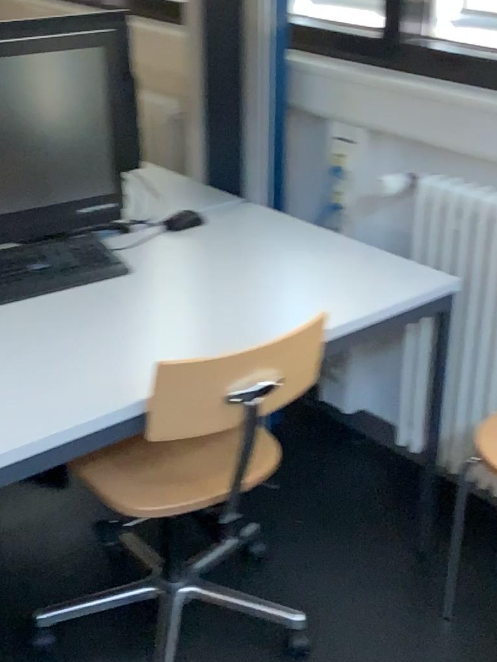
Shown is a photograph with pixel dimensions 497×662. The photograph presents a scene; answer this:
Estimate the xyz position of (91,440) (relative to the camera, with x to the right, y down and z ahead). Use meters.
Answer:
(-0.26, 0.18, 1.71)

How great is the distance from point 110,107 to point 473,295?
3.07 feet

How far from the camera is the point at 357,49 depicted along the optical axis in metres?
2.64

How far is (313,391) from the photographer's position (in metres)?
3.10

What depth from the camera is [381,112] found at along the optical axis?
8.39ft

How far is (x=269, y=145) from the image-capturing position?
2773mm

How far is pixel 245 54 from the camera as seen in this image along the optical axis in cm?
250

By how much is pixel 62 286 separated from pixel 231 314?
39 centimetres

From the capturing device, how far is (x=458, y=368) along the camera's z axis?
2508mm

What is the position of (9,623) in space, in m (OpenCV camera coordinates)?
(-0.53, 0.65, 2.29)

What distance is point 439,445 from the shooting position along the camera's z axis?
261 cm

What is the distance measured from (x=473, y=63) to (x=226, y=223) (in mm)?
692

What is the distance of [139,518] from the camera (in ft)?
6.75

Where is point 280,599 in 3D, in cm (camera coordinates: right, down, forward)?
(7, 62, 233)

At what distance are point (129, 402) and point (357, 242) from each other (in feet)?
3.67

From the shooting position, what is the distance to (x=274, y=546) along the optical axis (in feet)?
8.30
